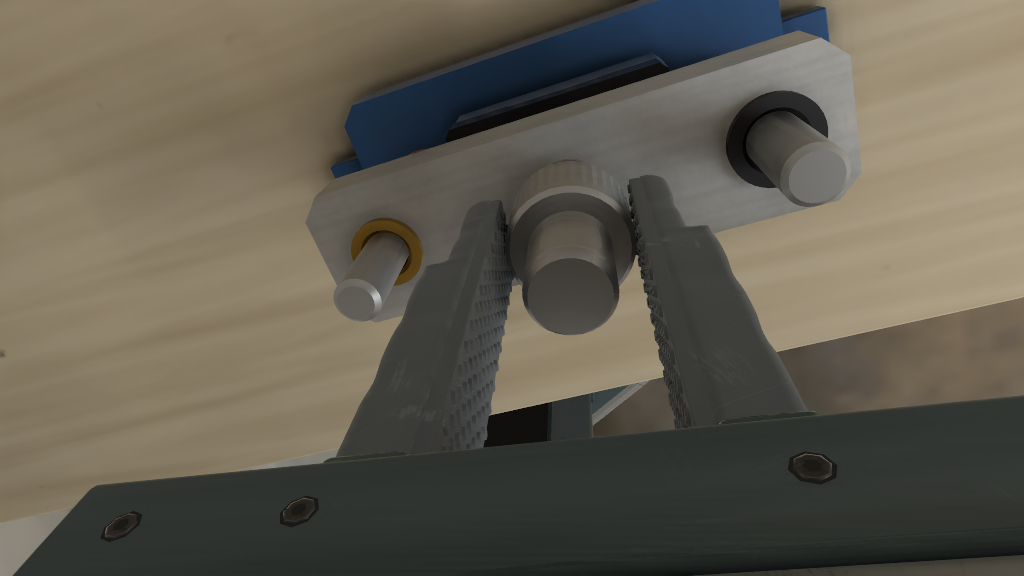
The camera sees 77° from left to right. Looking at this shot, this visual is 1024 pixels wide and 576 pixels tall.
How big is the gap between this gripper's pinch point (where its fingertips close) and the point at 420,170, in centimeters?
6.1

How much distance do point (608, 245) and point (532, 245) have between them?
0.02m

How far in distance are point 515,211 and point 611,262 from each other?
0.125 ft

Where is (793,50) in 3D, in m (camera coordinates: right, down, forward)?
(0.089, -0.075, 0.205)

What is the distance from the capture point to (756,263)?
0.36 metres

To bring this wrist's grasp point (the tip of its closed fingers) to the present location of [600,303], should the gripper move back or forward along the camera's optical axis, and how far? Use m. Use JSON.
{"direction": "back", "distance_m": 0.042}

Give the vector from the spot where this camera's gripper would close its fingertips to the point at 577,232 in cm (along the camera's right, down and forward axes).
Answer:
(-0.1, 0.6, -3.6)

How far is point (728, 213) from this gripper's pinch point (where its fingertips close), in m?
0.06

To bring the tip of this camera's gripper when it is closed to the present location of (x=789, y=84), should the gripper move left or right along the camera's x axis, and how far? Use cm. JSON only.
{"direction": "right", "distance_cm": 7.2}

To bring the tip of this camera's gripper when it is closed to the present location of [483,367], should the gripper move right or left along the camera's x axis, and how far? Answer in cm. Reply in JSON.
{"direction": "left", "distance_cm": 2.5}

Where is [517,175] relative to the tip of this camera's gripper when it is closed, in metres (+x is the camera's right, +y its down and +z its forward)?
(-0.016, -0.020, 0.023)

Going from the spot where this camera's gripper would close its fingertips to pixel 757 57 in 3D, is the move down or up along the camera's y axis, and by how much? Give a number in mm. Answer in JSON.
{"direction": "up", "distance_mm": 53}

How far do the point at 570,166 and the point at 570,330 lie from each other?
0.190 feet

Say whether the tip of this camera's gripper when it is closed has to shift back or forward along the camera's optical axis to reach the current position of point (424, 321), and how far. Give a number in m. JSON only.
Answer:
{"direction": "back", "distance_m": 0.068}

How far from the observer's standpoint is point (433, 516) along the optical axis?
0.07 m

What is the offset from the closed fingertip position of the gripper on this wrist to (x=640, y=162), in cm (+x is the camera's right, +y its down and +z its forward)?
(2.6, -2.3, 1.8)

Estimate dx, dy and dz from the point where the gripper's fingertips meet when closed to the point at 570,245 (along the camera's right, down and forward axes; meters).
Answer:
(-0.004, 0.010, -0.044)

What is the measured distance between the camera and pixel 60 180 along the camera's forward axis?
371 mm

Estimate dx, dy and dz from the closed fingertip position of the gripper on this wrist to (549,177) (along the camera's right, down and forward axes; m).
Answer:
(-0.007, -0.013, -0.012)

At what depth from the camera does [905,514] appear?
0.06 m
